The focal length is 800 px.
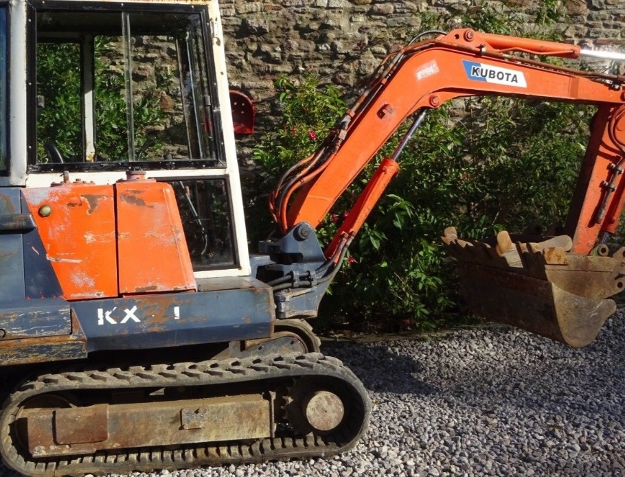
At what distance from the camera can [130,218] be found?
379 cm

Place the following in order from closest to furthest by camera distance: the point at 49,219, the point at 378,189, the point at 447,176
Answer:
1. the point at 49,219
2. the point at 378,189
3. the point at 447,176

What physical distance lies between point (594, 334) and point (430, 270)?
7.24ft

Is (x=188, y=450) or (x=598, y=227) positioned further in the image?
(x=598, y=227)

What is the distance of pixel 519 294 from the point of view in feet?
16.8

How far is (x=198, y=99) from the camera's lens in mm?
4151

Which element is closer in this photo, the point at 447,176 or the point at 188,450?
the point at 188,450

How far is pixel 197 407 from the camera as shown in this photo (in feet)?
13.2

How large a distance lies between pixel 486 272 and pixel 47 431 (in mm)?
3014

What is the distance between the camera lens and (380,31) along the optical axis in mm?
7681

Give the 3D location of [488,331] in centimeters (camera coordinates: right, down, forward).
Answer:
(151, 80, 694)

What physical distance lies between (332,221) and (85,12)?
3.10 meters

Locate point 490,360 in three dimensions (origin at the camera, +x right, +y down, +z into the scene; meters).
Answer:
(1.35, 0.93, 6.19)

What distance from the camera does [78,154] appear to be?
429 centimetres

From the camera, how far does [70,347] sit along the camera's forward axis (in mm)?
3717

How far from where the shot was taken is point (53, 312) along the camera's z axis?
3676 mm

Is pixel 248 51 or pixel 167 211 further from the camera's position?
pixel 248 51

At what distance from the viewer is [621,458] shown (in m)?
4.27

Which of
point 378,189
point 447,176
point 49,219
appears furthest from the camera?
point 447,176

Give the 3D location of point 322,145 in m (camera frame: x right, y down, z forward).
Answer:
(0.06, -0.55, 4.76)

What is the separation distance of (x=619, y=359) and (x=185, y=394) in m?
3.64

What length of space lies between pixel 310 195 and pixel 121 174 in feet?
3.61

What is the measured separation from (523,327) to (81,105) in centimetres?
304
